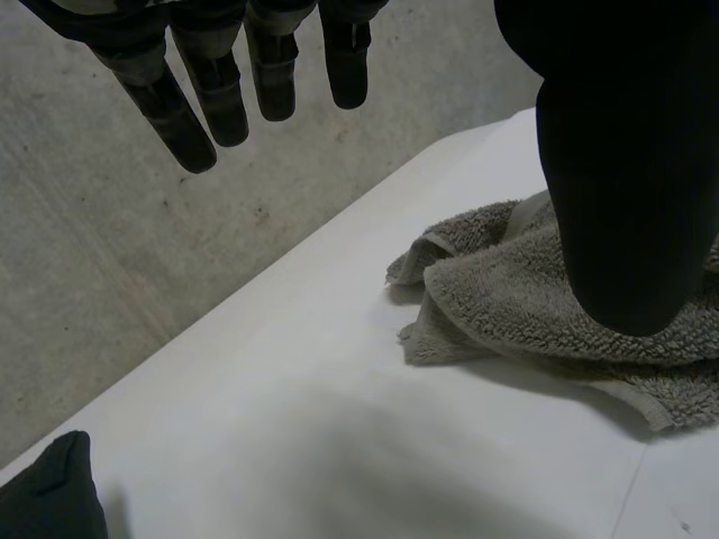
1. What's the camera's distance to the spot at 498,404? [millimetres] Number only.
272
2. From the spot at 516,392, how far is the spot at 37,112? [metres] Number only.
0.57
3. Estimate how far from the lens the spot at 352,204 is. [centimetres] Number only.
77
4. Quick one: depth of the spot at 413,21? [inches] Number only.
34
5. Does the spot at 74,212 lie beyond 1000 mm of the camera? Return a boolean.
false
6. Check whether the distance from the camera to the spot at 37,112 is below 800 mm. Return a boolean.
true
